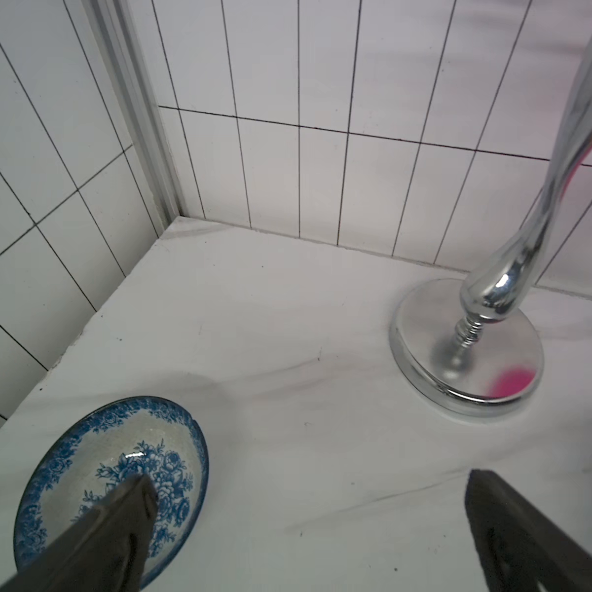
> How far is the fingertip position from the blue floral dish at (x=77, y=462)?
24.7 centimetres
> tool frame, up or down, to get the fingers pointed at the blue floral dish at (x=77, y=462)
down
